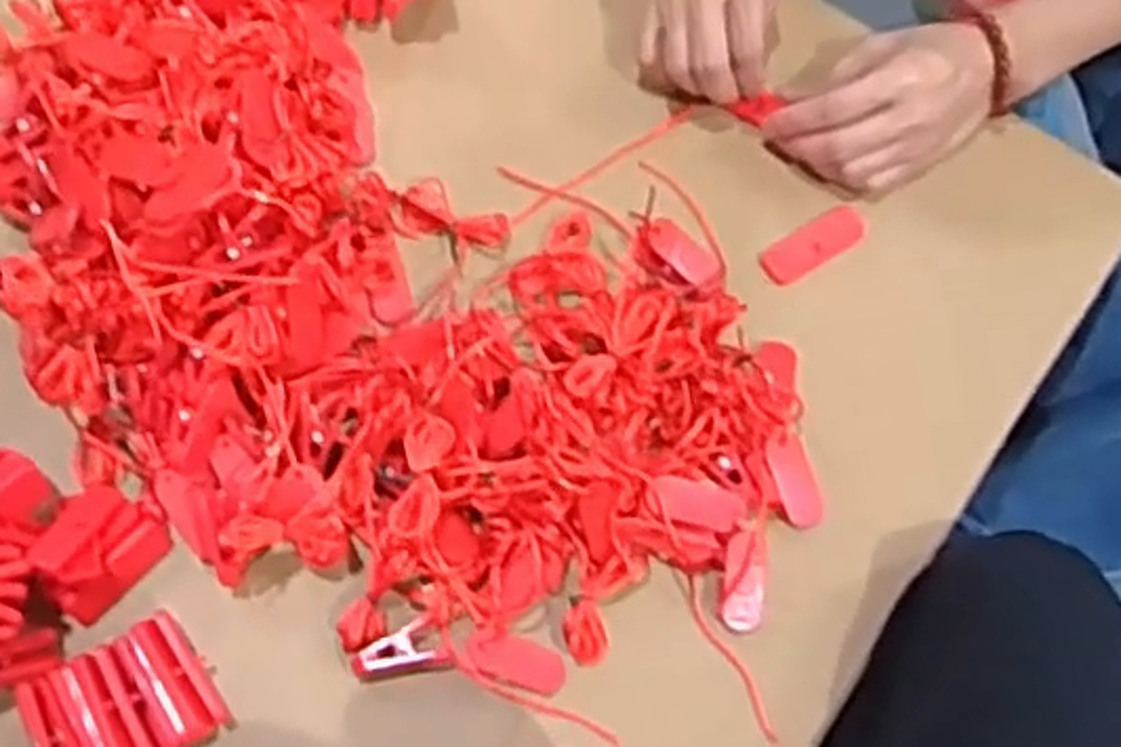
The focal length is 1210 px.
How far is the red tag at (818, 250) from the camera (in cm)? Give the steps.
Edges: (764, 274), (861, 215)
Real span ≈ 6.0 cm
Span in the image = √((861 − 764)² + (274 − 215)²) = 114 px
Distance from the camera = focal length × real span ÷ span in the image = 1210 × 6.0 ÷ 114 = 63.7 cm
